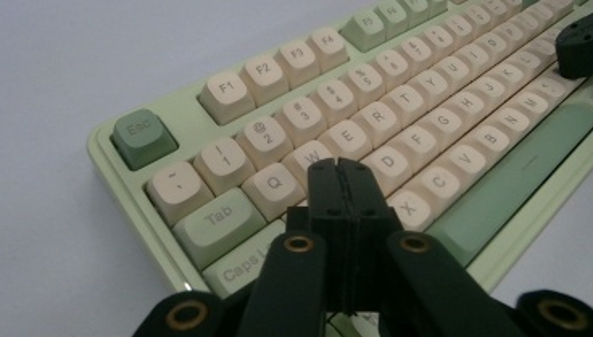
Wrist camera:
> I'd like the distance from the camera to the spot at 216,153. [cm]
about 12.9 cm
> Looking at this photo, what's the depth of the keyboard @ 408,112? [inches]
about 6.1 in
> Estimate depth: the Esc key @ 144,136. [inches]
about 5.0 in
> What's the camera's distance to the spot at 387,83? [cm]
about 16.6 cm
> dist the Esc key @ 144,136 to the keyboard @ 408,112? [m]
about 0.110 m
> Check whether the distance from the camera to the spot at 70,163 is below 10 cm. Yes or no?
no
